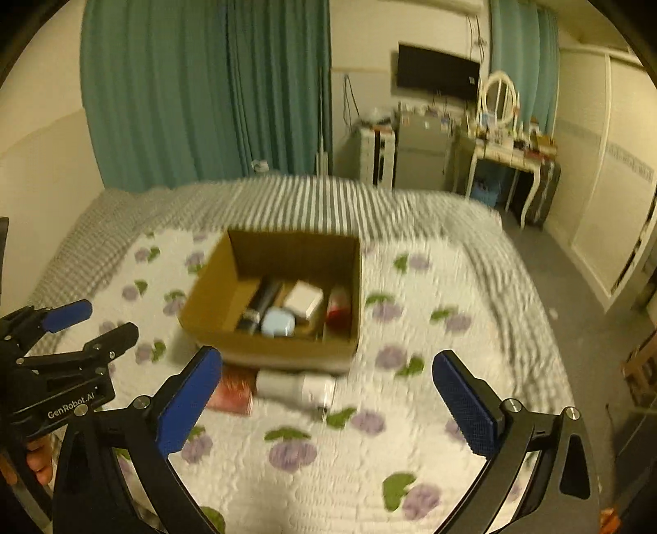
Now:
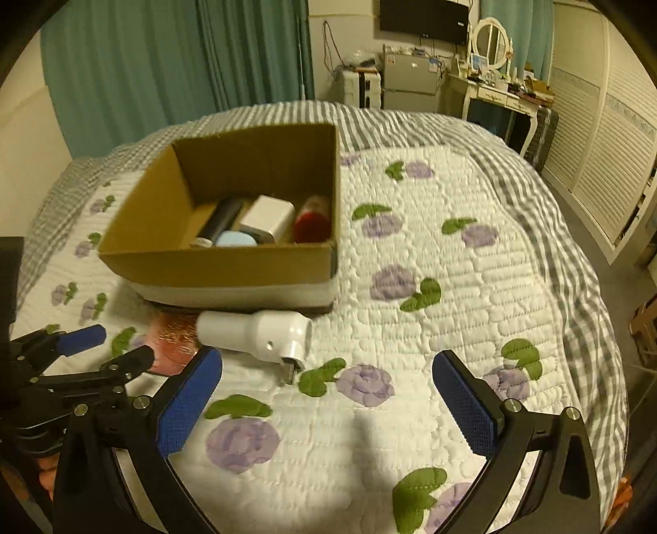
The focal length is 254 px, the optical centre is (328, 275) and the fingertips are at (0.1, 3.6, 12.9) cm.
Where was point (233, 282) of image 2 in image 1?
[288, 356]
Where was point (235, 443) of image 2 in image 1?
[289, 455]
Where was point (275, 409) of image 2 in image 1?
[313, 435]
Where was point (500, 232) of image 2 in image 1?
[474, 320]
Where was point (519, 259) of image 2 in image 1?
[484, 341]
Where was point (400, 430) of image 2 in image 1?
[389, 450]
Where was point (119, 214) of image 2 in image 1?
[191, 293]
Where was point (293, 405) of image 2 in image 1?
[324, 433]
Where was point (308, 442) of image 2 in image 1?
[334, 454]
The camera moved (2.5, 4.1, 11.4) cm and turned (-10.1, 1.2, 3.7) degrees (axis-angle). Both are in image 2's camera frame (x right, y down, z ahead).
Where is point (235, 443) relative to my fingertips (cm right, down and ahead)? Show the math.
Same point in image 1: (289, 455)
Lens distortion: too large to triangulate
Depth ≈ 13.1 cm
Right of the camera ≈ -6.0 cm
Down from the camera ≈ 11.0 cm
Offset = (right, down, depth) − fingertips = (-6.0, 11.0, 13.1) − (0.1, 3.6, 12.9) = (-6.1, 7.4, 0.2) cm
Would the fingertips close on that exact spot? no
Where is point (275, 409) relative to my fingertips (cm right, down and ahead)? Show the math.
Same point in image 1: (313, 435)
Lens distortion: too large to triangulate
Depth ≈ 15.7 cm
Right of the camera ≈ -3.7 cm
Down from the camera ≈ 9.3 cm
Offset = (right, down, depth) − fingertips = (-3.7, 9.3, 15.7) − (0.1, 3.6, 12.9) = (-3.8, 5.7, 2.8) cm
Would the fingertips close on that exact spot? no
